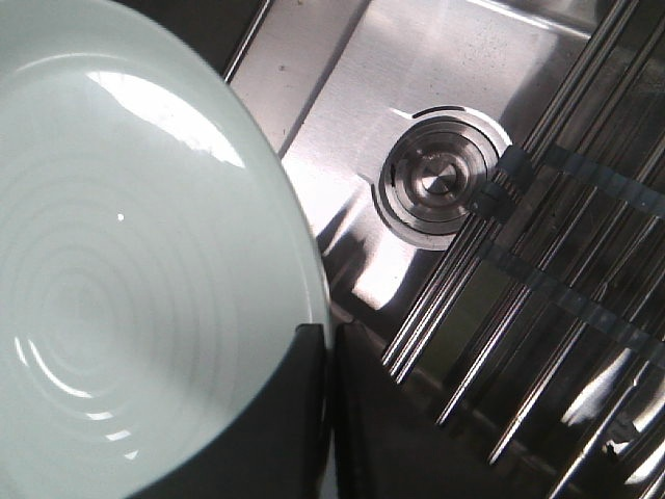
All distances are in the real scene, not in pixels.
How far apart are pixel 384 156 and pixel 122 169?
370mm

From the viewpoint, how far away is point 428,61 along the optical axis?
0.504 m

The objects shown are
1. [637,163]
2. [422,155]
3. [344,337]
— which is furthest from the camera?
[422,155]

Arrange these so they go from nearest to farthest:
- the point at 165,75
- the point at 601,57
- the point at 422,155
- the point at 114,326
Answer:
the point at 165,75, the point at 114,326, the point at 601,57, the point at 422,155

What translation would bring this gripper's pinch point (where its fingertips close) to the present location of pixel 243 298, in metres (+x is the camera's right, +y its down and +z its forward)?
(-0.027, -0.009, 0.037)

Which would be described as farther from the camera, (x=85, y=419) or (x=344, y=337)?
(x=85, y=419)

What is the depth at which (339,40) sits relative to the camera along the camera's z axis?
21.56 inches

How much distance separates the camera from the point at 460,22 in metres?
0.493

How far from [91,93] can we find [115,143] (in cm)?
1.7

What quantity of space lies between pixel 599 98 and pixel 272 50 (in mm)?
373

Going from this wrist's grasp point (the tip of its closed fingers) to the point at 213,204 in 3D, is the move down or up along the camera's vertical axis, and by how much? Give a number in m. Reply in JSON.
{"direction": "up", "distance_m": 0.038}

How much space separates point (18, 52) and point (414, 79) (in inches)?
15.88

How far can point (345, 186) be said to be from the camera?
52.8cm

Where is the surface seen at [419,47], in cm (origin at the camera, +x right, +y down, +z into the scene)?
(8.7, -18.0, 51.0)

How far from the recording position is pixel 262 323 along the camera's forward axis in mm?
155

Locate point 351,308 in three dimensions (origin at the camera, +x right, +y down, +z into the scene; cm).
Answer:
(2.0, 7.7, 50.9)

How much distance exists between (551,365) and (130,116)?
0.294m

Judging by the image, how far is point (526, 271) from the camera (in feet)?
1.042

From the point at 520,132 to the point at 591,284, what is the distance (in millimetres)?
160

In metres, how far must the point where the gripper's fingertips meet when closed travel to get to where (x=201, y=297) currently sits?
0.060

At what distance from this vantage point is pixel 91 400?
0.581 ft

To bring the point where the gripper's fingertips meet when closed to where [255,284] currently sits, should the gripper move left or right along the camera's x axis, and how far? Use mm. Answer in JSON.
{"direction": "left", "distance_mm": 23}

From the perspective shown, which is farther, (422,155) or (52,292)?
(422,155)

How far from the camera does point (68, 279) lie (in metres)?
0.179

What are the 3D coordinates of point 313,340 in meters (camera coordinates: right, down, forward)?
(-0.004, 0.023, 0.105)

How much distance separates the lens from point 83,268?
0.177 m

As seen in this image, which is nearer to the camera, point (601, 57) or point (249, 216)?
point (249, 216)
